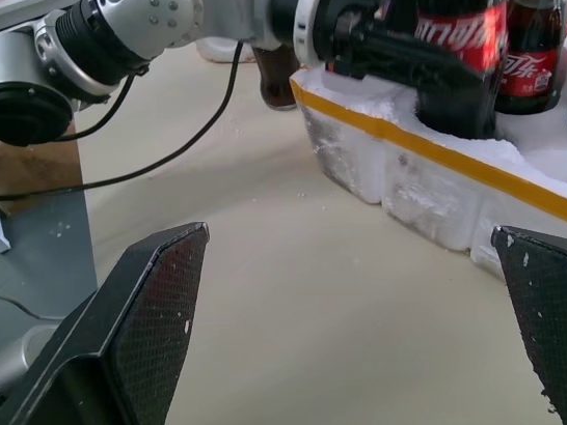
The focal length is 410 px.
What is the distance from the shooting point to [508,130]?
28.6 cm

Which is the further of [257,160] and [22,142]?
[257,160]

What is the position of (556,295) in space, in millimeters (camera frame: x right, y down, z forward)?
(51, 16, 75)

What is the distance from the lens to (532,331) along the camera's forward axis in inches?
3.27

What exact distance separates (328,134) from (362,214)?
79 millimetres

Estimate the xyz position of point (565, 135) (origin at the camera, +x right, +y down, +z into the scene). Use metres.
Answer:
(0.191, -0.052, 0.271)

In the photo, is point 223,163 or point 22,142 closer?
point 22,142

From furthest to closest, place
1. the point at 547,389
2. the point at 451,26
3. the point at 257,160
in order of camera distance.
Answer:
the point at 257,160 → the point at 451,26 → the point at 547,389

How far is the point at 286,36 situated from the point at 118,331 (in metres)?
0.248

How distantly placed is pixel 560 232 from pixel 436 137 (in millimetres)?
85

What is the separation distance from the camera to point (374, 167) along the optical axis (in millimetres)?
308

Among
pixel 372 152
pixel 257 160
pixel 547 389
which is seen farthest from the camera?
pixel 257 160

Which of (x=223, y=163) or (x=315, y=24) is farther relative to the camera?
(x=223, y=163)

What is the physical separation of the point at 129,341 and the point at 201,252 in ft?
0.120

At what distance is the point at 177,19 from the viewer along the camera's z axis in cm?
26.4

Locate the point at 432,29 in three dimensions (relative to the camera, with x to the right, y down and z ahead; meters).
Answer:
(0.085, -0.104, 0.229)

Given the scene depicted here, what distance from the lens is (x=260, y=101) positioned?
0.501m

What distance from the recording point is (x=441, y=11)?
0.724ft

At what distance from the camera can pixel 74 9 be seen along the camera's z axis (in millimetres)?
275

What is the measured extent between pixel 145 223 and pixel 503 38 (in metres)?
0.322

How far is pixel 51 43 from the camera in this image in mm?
275

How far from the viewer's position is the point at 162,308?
7.4cm

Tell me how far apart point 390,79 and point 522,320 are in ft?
0.645
